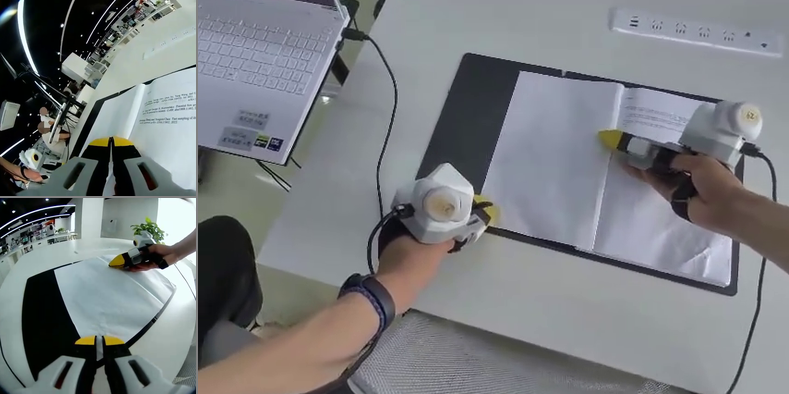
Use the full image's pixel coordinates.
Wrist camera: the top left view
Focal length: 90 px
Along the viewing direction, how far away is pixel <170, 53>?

Estimated at 11.6 centimetres.

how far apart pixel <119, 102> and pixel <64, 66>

About 470.8 centimetres apart.

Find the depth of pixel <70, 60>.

It's about 429.1 centimetres away.

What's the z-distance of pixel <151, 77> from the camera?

Approximately 14.3 centimetres.

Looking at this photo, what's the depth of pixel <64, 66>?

416.7 centimetres.

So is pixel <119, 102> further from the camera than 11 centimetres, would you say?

yes

